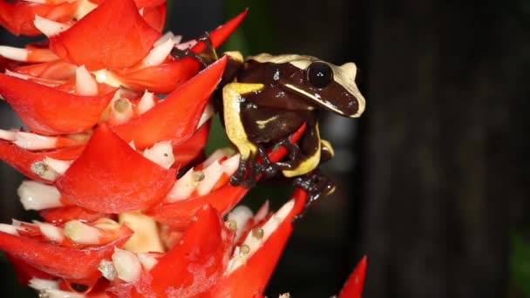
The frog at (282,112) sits 12 inches from the camera.
